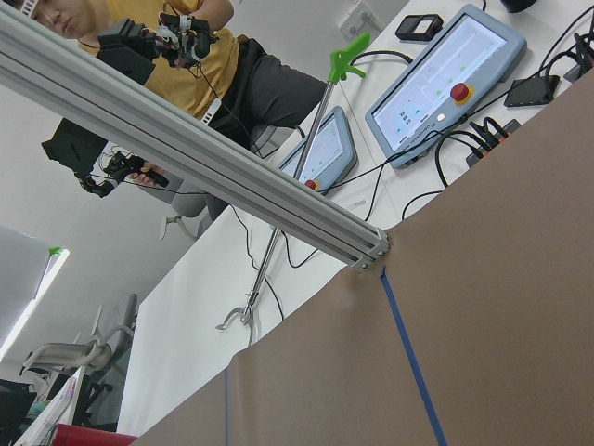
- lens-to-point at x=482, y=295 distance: 19 in
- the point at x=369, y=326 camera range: 23 in
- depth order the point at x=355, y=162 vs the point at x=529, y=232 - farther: the point at x=355, y=162
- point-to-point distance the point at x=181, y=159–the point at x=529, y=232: 15 in
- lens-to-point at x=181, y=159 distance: 18 in
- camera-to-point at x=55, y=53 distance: 15 in
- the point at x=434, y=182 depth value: 30 in
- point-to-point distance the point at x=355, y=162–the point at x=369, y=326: 18 in
